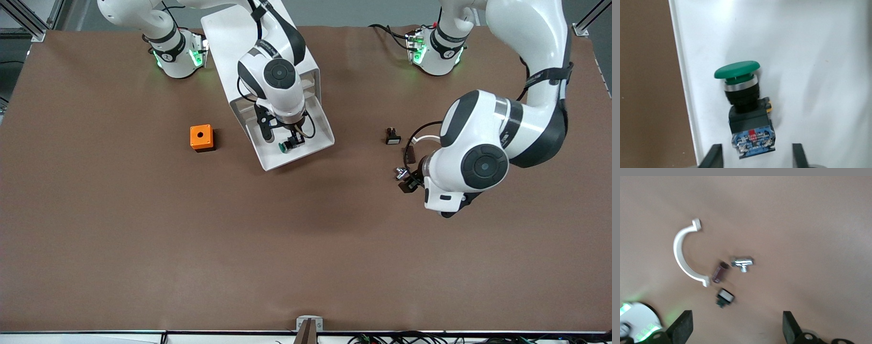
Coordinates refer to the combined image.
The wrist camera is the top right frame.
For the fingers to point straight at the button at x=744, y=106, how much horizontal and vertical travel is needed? 0.7 inches left and 0.8 inches up should do it.
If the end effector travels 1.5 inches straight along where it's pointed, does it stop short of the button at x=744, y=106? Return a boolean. true
